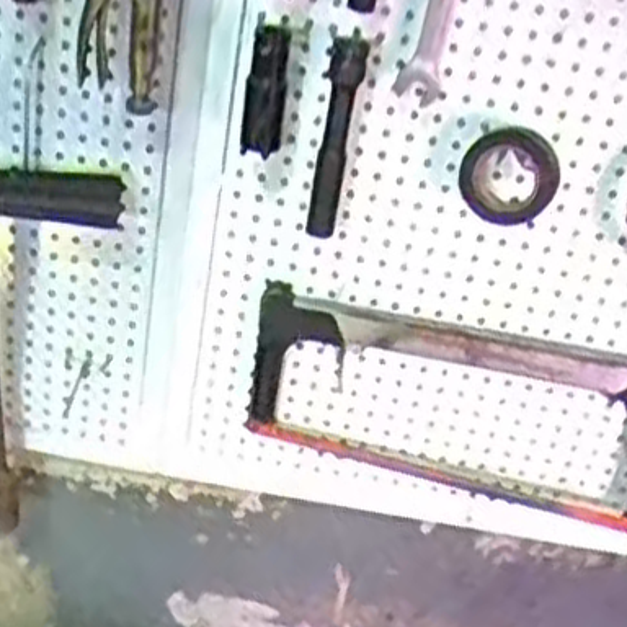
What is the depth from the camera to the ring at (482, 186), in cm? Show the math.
Opposite edges: (457, 176), (560, 176)
Real size parallel to the image plane ≈ 6.9 cm
Size in pixels = 560 − 457 = 103 px
Focal length ≈ 1130 px
Depth = focal length × real size ÷ size in pixels = 1130 × 6.9 ÷ 103 = 75.7 cm
